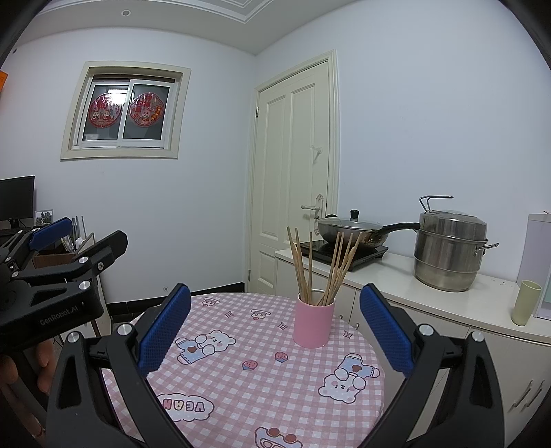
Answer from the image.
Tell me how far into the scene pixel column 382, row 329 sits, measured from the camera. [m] 0.084 m
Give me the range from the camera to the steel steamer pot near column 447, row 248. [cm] 47.4 cm
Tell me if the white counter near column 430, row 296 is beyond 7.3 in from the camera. Yes
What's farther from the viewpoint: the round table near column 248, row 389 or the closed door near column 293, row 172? The closed door
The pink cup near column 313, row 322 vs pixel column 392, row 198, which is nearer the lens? The pink cup near column 313, row 322
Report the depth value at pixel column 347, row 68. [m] 1.027 m
